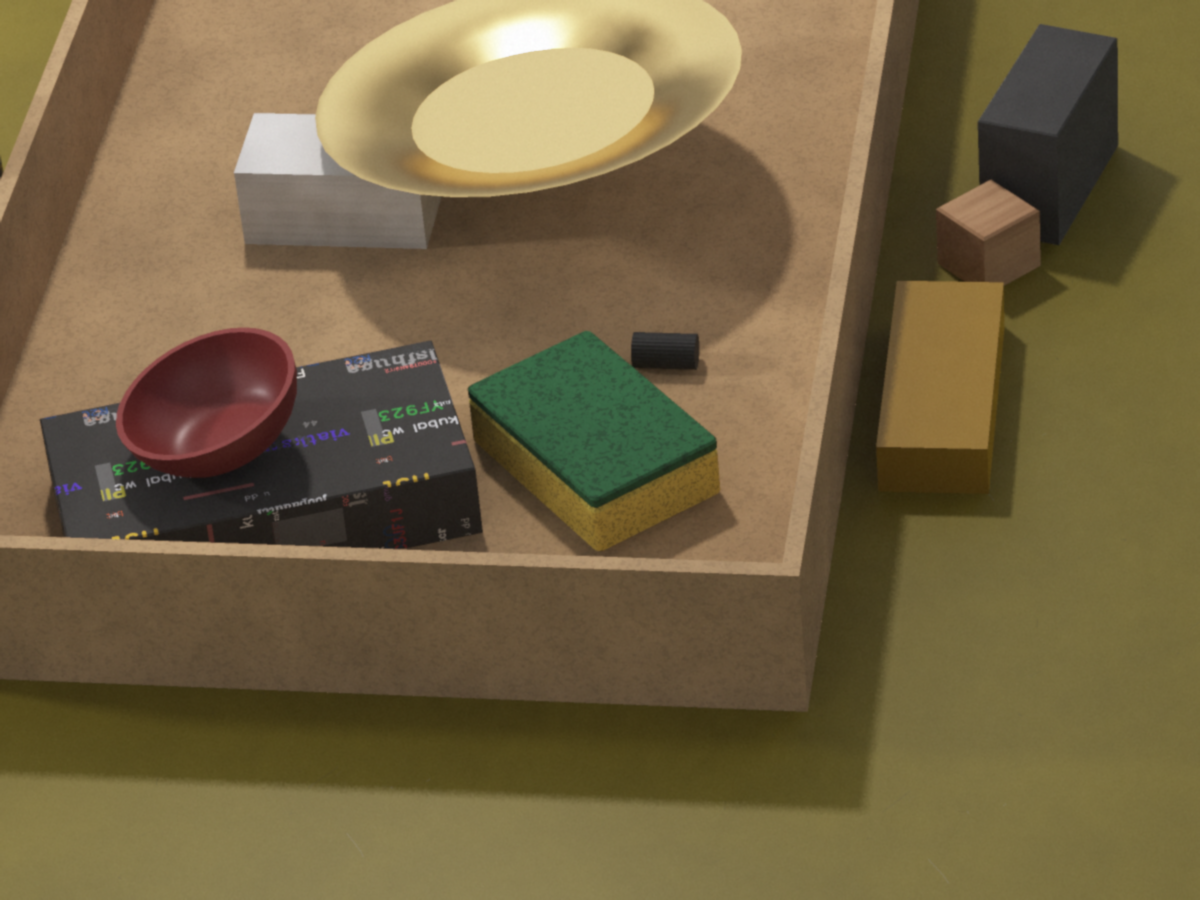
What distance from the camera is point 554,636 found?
6.475 feet

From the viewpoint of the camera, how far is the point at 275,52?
2385 mm

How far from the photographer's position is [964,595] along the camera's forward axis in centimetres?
203.0

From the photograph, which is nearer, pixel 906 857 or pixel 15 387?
pixel 906 857

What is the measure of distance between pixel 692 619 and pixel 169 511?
0.247 meters

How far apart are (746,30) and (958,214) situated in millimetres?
230

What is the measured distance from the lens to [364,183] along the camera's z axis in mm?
2228

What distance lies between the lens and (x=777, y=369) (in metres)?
2.156

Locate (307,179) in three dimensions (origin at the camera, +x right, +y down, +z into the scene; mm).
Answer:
(-138, -127, 2231)

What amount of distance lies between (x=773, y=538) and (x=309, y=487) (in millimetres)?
203

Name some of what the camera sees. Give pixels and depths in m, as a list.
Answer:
- bowl (210, 403): 2.093 m
- plate (525, 92): 2.254 m

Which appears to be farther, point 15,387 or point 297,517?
point 15,387

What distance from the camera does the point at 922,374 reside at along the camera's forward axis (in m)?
2.109

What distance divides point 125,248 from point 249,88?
0.138 meters

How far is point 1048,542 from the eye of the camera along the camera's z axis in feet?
6.736

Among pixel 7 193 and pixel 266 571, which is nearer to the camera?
pixel 266 571

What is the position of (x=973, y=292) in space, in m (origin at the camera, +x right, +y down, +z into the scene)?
(0.170, -0.072, 2.153)

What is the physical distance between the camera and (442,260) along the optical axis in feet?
7.347
